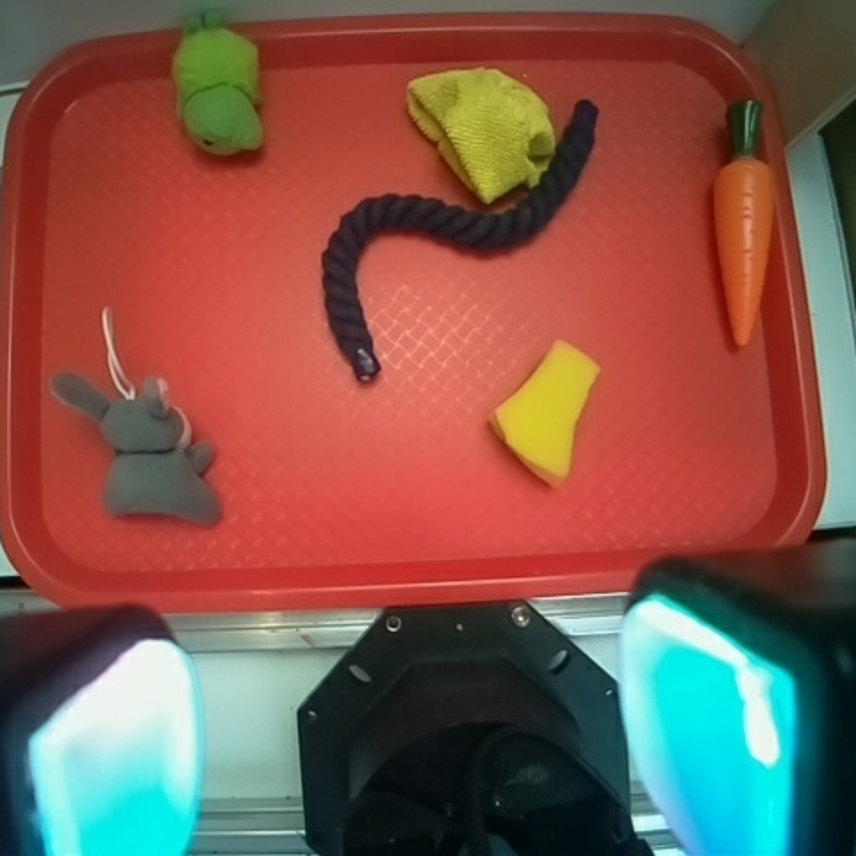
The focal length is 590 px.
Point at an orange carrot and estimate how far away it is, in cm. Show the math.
Pixel: (742, 223)
Edge pixels: (716, 223), (773, 223)
Apparent size = 773 - 716 = 57 px
True size ≈ 2.9 cm
Distance from the camera = focal length × true size / apparent size = 590 × 2.9 / 57 = 30.0 cm
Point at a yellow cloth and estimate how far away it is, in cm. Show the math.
Pixel: (484, 125)
Edge pixels: (445, 71), (537, 185)
Apparent size = √((537 - 445)² + (185 - 71)²) = 146 px
True size ≈ 7.1 cm
Distance from the camera = focal length × true size / apparent size = 590 × 7.1 / 146 = 28.7 cm
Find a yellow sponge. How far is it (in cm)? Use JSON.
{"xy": [548, 414], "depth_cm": 27.3}
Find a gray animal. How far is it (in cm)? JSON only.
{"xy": [145, 450], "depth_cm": 26.4}
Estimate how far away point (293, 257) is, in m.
0.306
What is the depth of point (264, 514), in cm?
29.6
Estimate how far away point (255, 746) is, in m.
0.291
